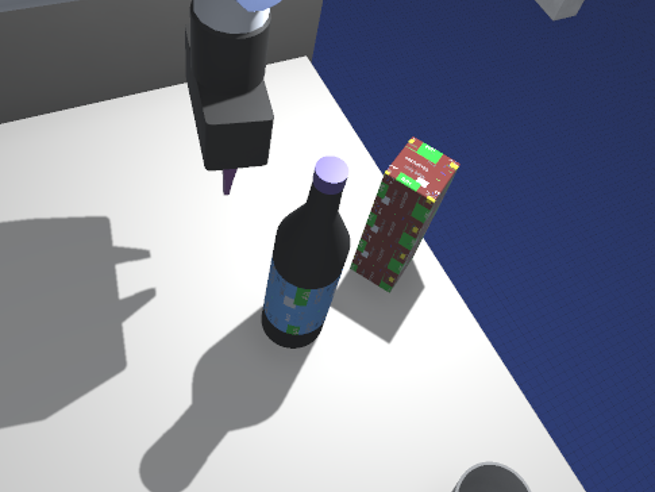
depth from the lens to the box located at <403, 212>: 766 mm
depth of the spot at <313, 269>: 679 mm
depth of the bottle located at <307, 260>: 673 mm
